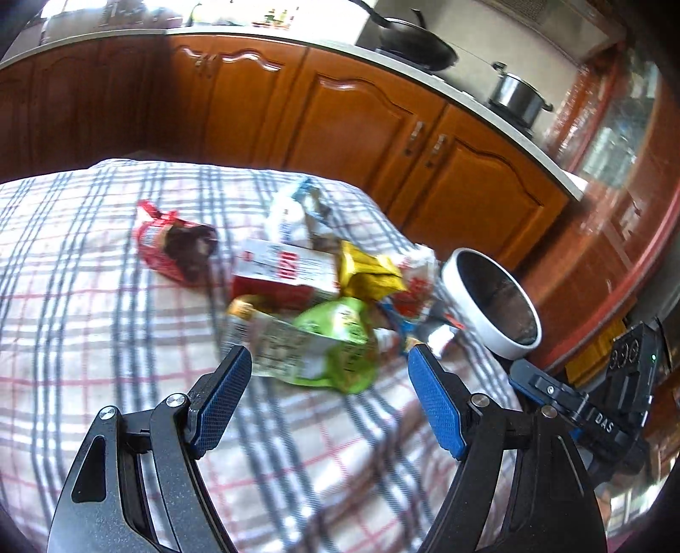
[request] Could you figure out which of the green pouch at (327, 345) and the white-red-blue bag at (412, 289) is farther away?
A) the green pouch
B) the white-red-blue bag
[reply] B)
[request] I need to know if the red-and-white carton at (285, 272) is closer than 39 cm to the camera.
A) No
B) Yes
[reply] B)
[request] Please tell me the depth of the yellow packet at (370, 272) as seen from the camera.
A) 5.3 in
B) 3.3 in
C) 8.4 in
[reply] C)
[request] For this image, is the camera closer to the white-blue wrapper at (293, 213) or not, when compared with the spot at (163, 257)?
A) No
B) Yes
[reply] A)
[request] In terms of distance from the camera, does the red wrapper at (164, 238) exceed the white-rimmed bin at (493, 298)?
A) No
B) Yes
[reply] A)
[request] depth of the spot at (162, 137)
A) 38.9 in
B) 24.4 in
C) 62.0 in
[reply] A)
